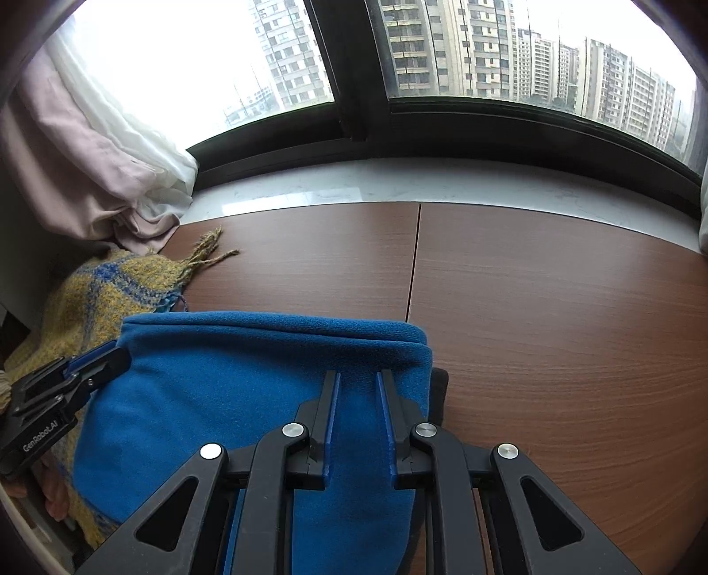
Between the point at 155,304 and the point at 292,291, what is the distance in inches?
8.23

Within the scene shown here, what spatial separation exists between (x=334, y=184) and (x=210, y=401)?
0.354m

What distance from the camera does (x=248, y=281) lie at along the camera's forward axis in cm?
30.6

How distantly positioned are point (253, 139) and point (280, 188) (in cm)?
14.1

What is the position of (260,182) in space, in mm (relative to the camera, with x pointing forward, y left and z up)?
(448, 177, 221)

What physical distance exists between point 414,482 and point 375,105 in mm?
413

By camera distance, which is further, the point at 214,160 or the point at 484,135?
the point at 214,160

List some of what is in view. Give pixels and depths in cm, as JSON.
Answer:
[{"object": "brown table", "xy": [552, 310], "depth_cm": 21.1}]

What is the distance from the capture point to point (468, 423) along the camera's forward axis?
0.586ft

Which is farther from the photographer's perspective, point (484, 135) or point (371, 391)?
point (484, 135)

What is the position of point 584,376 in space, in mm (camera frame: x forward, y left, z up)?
(170, -197, -64)

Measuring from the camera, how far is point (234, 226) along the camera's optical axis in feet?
1.262

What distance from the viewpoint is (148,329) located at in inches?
5.40

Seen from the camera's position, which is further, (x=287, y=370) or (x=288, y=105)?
(x=288, y=105)

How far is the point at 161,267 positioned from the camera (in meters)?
0.342

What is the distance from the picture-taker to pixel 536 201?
11.57 inches

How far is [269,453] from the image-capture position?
0.211 ft

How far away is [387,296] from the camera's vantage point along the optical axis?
0.256 meters
